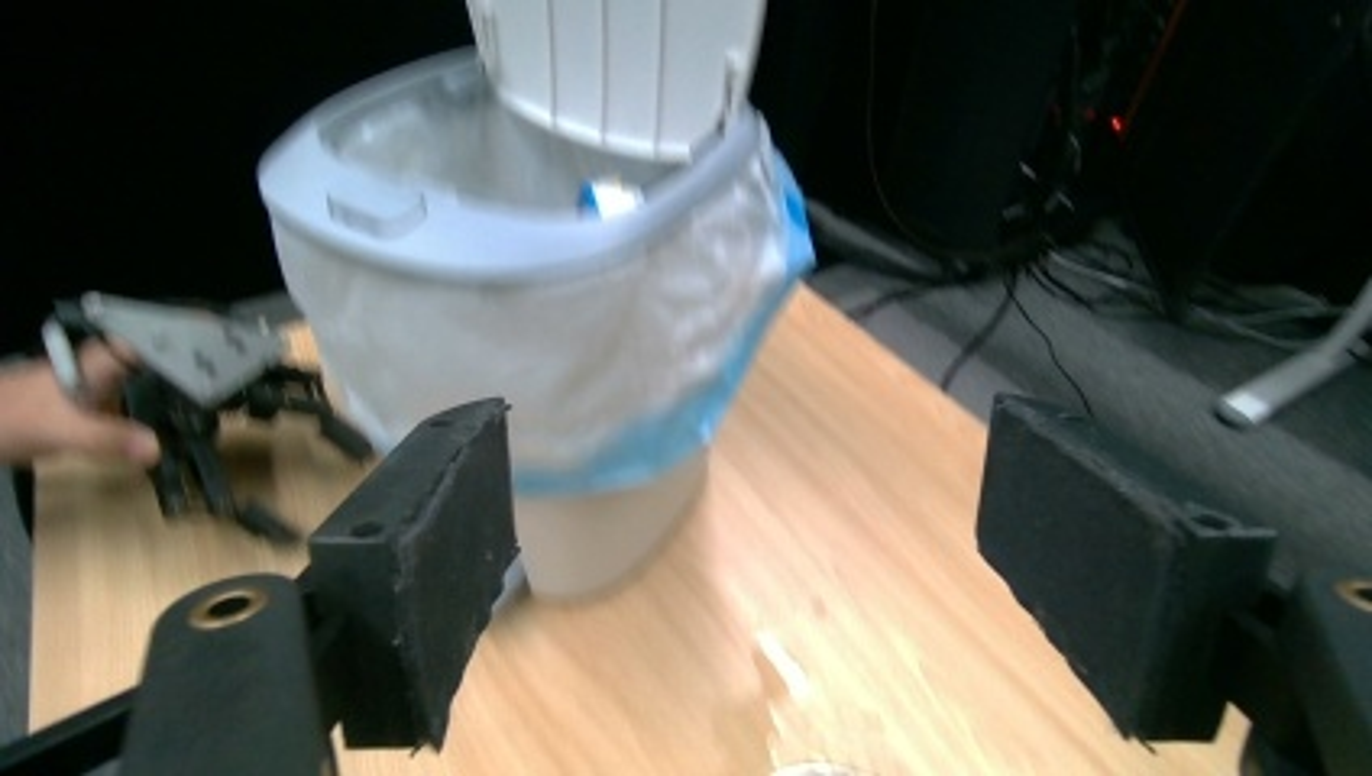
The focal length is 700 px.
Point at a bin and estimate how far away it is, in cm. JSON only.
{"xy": [535, 257], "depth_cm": 24.2}
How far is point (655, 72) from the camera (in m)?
0.333
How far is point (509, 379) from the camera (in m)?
0.266
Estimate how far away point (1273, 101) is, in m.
1.325
